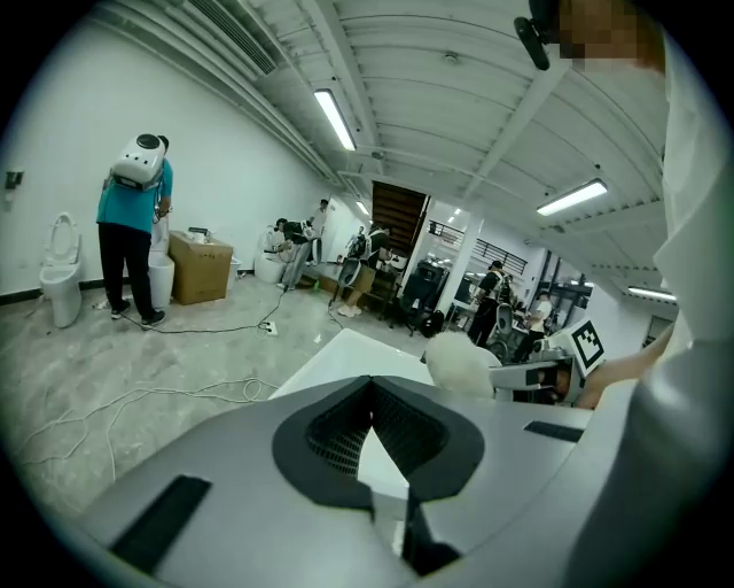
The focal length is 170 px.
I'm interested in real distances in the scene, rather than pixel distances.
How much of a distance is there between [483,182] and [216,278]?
13.604 ft

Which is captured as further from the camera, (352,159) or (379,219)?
(379,219)

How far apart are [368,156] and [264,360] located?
3.66m

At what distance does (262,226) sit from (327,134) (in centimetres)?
199.2

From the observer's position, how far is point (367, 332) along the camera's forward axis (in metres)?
2.43

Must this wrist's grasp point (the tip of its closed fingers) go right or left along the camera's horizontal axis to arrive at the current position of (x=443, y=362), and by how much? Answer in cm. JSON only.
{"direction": "right", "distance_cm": 9.0}

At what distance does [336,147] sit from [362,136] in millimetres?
796

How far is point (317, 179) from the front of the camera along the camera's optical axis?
3613 millimetres

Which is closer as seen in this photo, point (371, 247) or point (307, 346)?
point (307, 346)

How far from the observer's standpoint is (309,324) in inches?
80.18

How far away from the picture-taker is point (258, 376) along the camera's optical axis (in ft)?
3.39

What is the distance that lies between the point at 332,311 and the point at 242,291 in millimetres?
1366

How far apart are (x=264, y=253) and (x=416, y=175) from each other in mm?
3272

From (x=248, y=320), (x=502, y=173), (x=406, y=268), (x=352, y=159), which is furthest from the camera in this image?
(x=406, y=268)

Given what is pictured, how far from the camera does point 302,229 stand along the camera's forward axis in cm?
260.4

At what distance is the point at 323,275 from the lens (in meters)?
3.64

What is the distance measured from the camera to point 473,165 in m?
2.06

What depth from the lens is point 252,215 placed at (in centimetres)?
244.5

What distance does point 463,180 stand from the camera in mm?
2563

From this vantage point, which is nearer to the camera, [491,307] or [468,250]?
[491,307]

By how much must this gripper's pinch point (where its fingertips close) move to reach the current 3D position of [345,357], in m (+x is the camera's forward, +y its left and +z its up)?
(0.817, 0.130, -0.305)

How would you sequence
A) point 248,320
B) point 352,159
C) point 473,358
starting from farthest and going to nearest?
1. point 352,159
2. point 248,320
3. point 473,358

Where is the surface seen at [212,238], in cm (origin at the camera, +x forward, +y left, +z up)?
(185.2, 212.4, 75.8)

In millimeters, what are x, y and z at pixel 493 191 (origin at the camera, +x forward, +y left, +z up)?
(2433, -2255, 1832)

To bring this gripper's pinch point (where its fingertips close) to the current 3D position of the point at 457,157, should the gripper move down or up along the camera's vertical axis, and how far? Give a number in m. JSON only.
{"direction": "up", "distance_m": 2.104}

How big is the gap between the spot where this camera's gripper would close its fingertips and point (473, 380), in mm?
150

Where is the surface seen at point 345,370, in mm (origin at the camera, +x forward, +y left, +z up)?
(927, 123, -434)
